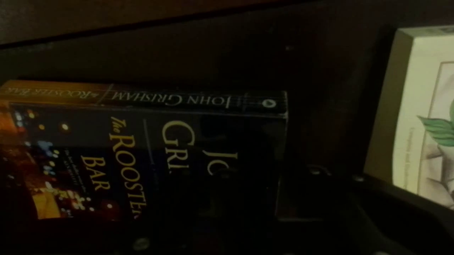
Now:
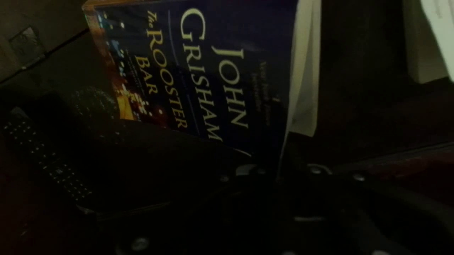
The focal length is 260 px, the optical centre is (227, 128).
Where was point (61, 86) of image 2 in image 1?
out of view
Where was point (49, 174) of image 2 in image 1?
out of view
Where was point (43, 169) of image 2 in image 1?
out of view
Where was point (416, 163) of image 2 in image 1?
out of view
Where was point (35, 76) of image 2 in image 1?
out of view
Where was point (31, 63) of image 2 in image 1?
out of view
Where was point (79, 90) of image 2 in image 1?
out of view
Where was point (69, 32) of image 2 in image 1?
out of view
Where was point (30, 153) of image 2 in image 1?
out of view
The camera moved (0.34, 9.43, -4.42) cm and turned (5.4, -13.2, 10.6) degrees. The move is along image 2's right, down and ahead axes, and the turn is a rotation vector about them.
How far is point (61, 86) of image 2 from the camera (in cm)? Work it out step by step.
Same point in image 1: out of view, so can't triangulate
Depth ≈ 30.9 cm
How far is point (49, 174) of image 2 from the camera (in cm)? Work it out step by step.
Same point in image 1: out of view, so can't triangulate
Depth ≈ 35.5 cm
